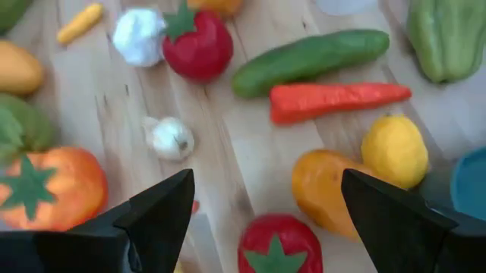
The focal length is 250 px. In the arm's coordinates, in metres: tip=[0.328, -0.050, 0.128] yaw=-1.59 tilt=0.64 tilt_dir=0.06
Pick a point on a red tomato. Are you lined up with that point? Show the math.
Red tomato: at (280, 246)
Where the gripper would land if lowered vertically: (264, 199)
Offset right in the picture ≈ 0.010 m
Offset up in the picture ≈ -0.036 m
Picture right, in the arm's axes = (cos(yaw), sin(yaw)) = (cos(-1.59), sin(-1.59)) = (-0.019, -1.000)
Picture up, in the arm's axes = (-sin(yaw), cos(yaw)) = (1.000, -0.019)
Move = offset right * picture right + offset up * picture up = 0.010 * (-0.019, -1.000) + (-0.036) * (1.000, -0.019) = (-0.036, -0.009) m
Target = tip + move = (0.328, -0.050) + (-0.036, -0.009) = (0.292, -0.059) m
Length of the move = sqrt((-0.036)^2 + (-0.009)^2) = 0.037 m
Lined up (within 0.02 m)? 0.037 >= 0.02, so no
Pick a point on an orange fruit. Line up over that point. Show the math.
Orange fruit: at (326, 189)
Where the gripper would land if lowered vertically: (264, 199)
Offset right in the picture ≈ 0.048 m
Offset up in the picture ≈ 0.005 m
Picture right, in the arm's axes = (cos(yaw), sin(yaw)) = (cos(-1.59), sin(-1.59)) = (-0.019, -1.000)
Picture up, in the arm's axes = (-sin(yaw), cos(yaw)) = (1.000, -0.019)
Move = offset right * picture right + offset up * picture up = 0.048 * (-0.019, -1.000) + 0.005 * (1.000, -0.019) = (0.004, -0.048) m
Target = tip + move = (0.328, -0.050) + (0.004, -0.048) = (0.332, -0.098) m
Length of the move = sqrt(0.004^2 + (-0.048)^2) = 0.048 m
Lined up to begin with (within 0.02 m)? 0.048 >= 0.02, so no
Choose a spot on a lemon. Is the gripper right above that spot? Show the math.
Lemon: at (393, 148)
Where the gripper would land if lowered vertically: (264, 199)
Offset right in the picture ≈ 0.105 m
Offset up in the picture ≈ 0.037 m
Picture right, in the arm's axes = (cos(yaw), sin(yaw)) = (cos(-1.59), sin(-1.59)) = (-0.019, -1.000)
Picture up, in the arm's axes = (-sin(yaw), cos(yaw)) = (1.000, -0.019)
Move = offset right * picture right + offset up * picture up = 0.105 * (-0.019, -1.000) + 0.037 * (1.000, -0.019) = (0.035, -0.106) m
Target = tip + move = (0.328, -0.050) + (0.035, -0.106) = (0.363, -0.156) m
Length of the move = sqrt(0.035^2 + (-0.106)^2) = 0.112 m
Lined up (within 0.02 m)? 0.112 >= 0.02, so no
